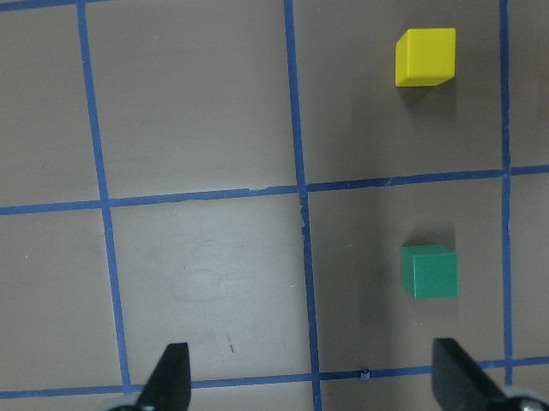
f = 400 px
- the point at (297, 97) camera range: 47 cm
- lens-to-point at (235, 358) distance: 50 cm
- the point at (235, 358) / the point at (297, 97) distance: 33 cm
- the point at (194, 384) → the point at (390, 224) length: 32 cm
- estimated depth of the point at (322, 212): 48 cm
